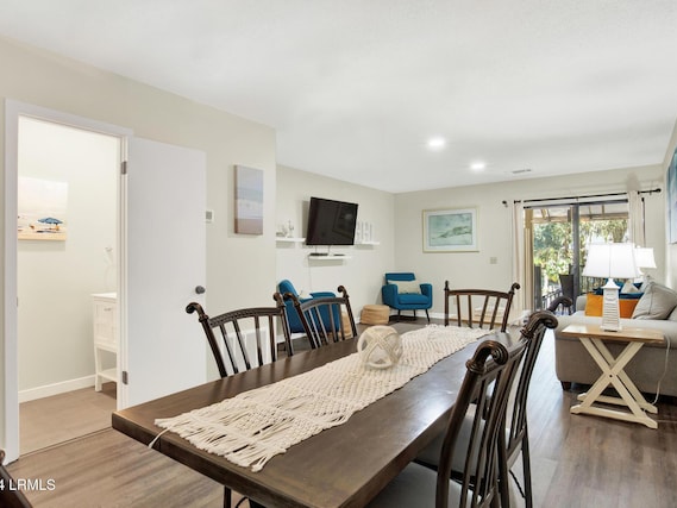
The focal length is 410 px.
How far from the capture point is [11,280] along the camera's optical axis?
2326 mm

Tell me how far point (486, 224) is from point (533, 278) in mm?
1188

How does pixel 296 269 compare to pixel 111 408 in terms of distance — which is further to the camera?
pixel 296 269

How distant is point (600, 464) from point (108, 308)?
3.73 m

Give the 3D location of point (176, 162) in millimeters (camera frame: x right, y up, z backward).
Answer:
(-1198, 679, -3030)

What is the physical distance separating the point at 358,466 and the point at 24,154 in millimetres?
4042

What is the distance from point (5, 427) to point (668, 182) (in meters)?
6.17

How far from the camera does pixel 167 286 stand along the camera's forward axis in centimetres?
296

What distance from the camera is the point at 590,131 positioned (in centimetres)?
401

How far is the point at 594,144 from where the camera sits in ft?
14.7

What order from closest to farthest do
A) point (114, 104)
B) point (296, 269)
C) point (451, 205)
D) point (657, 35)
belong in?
point (657, 35), point (114, 104), point (296, 269), point (451, 205)

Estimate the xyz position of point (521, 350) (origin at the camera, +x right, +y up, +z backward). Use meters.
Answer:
(0.51, -0.27, -1.14)

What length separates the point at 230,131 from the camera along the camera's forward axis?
3497 millimetres

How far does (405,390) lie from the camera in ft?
4.59

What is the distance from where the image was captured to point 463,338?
2.18 meters

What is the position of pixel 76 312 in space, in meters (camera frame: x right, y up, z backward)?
(-2.46, -0.55, -3.85)

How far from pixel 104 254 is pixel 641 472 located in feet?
14.9

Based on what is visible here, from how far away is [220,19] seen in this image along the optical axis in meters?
2.14

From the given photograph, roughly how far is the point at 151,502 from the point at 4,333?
1274mm

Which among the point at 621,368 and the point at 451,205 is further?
the point at 451,205

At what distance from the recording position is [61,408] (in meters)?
3.25

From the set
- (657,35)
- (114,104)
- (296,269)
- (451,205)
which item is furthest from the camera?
(451,205)

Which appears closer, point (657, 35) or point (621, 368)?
point (657, 35)
